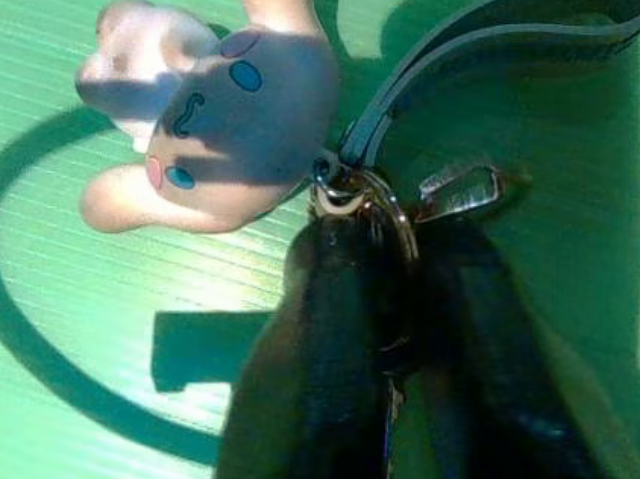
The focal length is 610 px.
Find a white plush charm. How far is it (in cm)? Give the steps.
Location: (211, 123)
Edge pixels: (76, 89), (337, 74)
Apparent size = sqrt((337 - 76)**2 + (89 - 74)**2) = 261 px
True size ~ 4.3 cm
Depth = focal length * true size / apparent size = 610 * 4.3 / 261 = 10.0 cm
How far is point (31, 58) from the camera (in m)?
0.103
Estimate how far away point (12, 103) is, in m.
0.102
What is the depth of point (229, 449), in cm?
6.4
